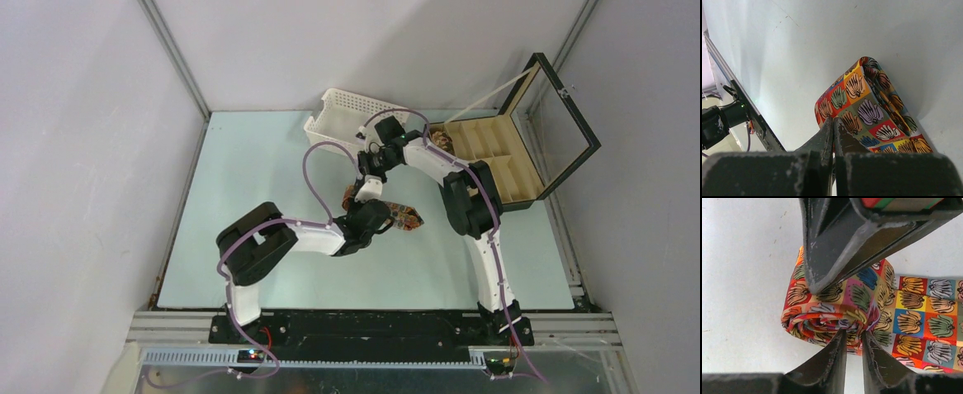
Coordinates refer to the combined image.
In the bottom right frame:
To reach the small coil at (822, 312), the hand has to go left.
